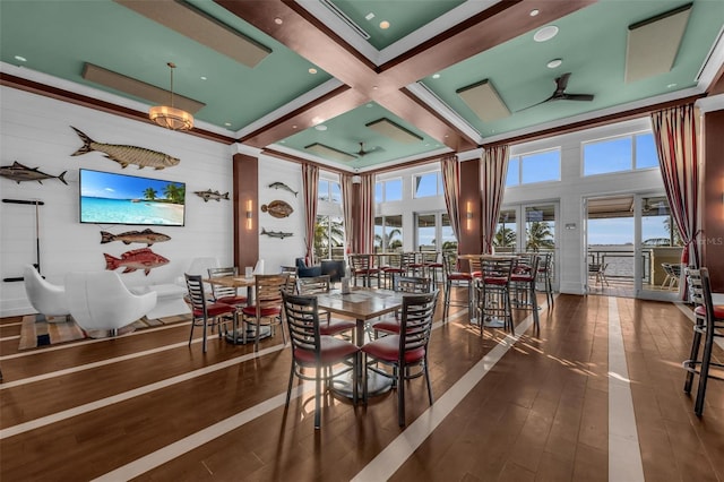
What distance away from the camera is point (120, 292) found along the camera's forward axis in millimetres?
3875

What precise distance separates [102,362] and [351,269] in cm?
498

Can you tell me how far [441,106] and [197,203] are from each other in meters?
5.62

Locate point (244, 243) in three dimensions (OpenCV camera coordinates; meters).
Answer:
(-2.90, 0.07, 7.46)

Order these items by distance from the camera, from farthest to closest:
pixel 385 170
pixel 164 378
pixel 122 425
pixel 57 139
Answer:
pixel 385 170
pixel 57 139
pixel 164 378
pixel 122 425

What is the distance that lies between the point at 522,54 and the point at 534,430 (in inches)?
182

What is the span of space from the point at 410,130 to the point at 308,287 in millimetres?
4979

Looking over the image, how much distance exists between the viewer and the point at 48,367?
3080mm

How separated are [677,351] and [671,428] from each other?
1984mm

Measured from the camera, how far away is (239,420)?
2.21 meters

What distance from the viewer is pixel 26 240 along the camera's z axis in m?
4.86

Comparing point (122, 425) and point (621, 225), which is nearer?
point (122, 425)

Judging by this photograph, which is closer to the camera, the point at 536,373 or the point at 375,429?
the point at 375,429

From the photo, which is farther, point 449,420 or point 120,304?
point 120,304

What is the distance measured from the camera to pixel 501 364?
3.15 metres

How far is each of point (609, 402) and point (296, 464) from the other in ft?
8.02

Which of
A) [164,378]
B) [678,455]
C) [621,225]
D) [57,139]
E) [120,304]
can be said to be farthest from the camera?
[621,225]

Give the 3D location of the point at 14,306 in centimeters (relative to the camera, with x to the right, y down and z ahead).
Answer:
(-562, 105, 487)

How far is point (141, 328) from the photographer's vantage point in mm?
4398

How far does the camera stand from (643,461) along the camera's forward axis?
177 cm

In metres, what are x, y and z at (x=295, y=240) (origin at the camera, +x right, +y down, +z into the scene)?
(-1.99, -0.02, 9.05)

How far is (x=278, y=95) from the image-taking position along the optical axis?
5.40 m

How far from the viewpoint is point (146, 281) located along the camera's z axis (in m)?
6.02
